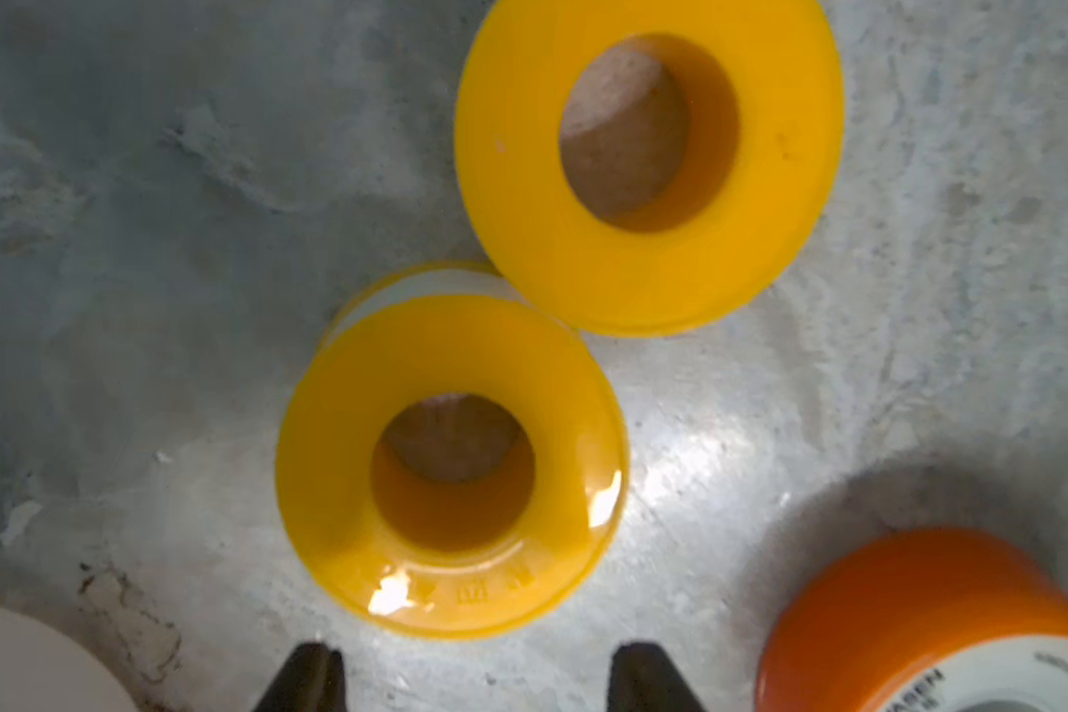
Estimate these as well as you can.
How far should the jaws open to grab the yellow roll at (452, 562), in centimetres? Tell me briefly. From the image, the width of the yellow roll at (452, 562) is estimated at 6 cm.
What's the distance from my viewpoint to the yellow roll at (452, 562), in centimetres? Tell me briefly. The z-distance from the camera to the yellow roll at (452, 562) is 12 cm.
